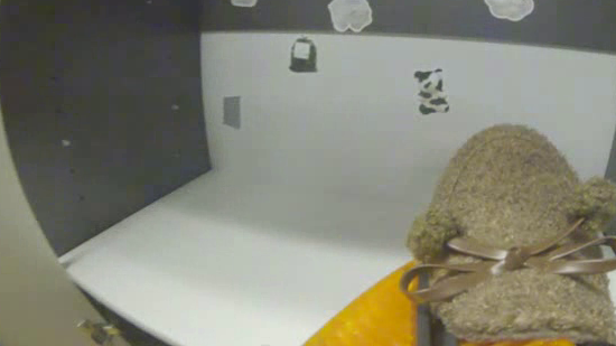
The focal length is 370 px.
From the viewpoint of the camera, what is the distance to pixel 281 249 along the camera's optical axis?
333 millimetres

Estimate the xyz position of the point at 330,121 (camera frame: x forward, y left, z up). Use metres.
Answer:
(0.394, -0.025, 0.064)

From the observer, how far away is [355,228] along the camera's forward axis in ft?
1.172

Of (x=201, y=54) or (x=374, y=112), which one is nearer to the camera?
(x=374, y=112)

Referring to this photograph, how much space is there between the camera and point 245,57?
1.341 ft

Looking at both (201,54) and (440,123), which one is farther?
(201,54)

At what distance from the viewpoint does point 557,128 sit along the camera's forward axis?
290mm

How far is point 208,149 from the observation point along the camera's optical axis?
49.7cm

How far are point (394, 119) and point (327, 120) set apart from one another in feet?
0.251

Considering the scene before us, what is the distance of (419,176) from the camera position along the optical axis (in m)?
0.376

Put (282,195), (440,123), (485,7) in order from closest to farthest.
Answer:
(485,7)
(440,123)
(282,195)

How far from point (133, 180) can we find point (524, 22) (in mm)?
449

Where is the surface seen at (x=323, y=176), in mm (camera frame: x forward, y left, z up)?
(430, -18, -5)

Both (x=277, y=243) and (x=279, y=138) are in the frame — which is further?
(x=279, y=138)

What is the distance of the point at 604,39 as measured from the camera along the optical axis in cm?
23.1

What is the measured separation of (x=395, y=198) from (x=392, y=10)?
233mm

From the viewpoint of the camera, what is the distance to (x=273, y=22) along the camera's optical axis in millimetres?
375

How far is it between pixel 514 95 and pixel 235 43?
1.066 feet

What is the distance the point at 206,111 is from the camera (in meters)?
0.470

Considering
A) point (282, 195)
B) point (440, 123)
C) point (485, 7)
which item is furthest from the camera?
point (282, 195)

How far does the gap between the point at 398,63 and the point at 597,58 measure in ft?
0.671

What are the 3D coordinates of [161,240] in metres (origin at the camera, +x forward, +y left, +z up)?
(0.345, 0.153, -0.080)

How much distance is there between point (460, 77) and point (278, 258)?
0.260 metres
